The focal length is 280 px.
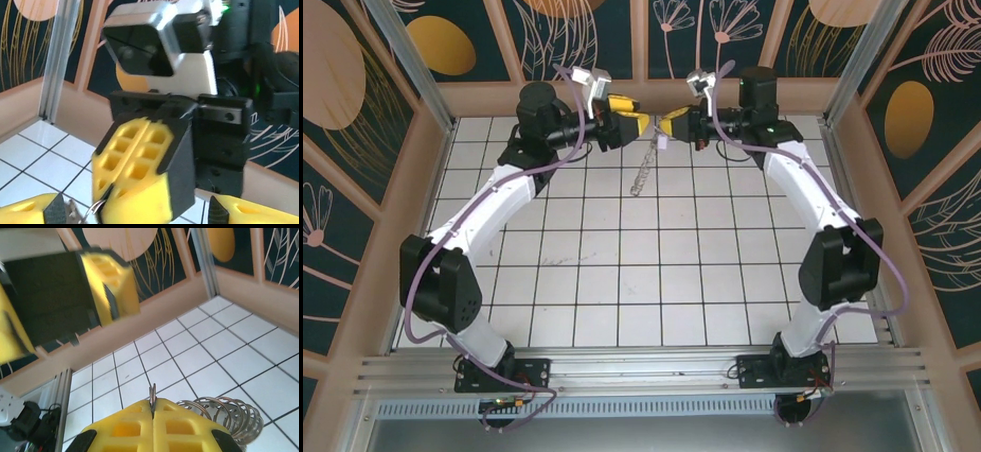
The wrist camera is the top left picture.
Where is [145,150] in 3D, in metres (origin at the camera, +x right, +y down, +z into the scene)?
(-0.003, 0.022, 0.162)

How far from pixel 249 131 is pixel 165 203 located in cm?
7.3

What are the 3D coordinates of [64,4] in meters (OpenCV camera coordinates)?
(-0.217, -0.276, 0.691)

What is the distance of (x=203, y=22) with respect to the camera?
155 mm

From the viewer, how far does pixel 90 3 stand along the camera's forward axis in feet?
2.295

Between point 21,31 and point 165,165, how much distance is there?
0.574m

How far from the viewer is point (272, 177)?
0.736 m

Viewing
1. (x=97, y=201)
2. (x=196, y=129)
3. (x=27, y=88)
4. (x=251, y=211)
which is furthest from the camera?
(x=27, y=88)

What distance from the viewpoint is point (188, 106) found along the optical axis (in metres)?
0.178

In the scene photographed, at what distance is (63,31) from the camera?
2.368ft

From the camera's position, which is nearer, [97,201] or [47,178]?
[97,201]

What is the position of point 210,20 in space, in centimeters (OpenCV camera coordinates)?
(3.5, -5.4, 16.3)

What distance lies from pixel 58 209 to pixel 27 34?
626mm

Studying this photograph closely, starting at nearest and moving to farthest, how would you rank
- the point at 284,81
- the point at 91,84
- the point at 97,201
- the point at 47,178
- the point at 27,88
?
the point at 97,201 → the point at 284,81 → the point at 47,178 → the point at 27,88 → the point at 91,84

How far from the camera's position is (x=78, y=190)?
59.6 centimetres

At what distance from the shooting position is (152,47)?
16.2 centimetres

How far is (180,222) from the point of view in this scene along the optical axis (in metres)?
0.617

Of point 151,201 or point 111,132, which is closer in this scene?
point 151,201

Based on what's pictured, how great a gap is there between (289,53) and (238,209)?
0.768ft

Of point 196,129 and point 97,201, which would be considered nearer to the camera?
point 97,201

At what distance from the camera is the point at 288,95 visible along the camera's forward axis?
0.231 m

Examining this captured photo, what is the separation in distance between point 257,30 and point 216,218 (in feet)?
0.627

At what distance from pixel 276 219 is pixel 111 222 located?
0.090 metres
